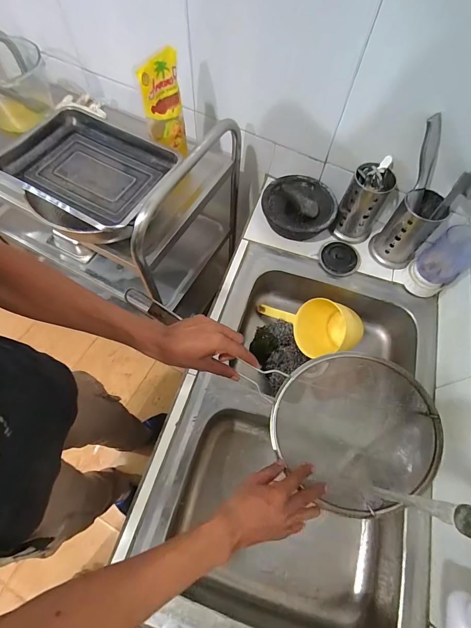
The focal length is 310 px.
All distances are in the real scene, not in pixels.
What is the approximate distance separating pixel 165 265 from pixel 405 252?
69.5 centimetres

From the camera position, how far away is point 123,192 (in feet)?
2.22

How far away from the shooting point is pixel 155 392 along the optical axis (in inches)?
50.91

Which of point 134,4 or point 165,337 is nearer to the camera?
point 165,337

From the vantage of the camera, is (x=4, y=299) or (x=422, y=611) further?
(x=422, y=611)

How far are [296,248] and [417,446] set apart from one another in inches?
20.27

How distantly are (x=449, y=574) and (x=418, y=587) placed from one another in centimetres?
7.6

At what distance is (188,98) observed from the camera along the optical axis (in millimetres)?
971

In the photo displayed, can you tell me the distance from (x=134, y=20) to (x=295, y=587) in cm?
137.7

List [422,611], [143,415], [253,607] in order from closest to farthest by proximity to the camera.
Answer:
[422,611] < [253,607] < [143,415]

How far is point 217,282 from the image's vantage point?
1.23 m

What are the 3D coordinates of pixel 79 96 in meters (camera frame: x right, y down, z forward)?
(-0.499, -0.694, 0.977)

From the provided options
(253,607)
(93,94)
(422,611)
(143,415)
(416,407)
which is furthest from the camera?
(143,415)

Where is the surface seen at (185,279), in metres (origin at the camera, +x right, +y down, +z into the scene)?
(-0.158, -0.109, 0.975)

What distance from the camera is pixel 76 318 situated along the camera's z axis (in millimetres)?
391

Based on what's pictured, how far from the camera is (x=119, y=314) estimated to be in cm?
40.6

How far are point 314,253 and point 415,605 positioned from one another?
2.312ft

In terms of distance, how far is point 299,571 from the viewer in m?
0.62

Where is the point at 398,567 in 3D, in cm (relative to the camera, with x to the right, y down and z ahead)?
(29.3, 45.4, 54.9)

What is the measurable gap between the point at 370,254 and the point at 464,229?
196 mm

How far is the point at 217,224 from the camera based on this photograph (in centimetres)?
111.1

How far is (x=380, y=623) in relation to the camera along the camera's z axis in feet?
1.87
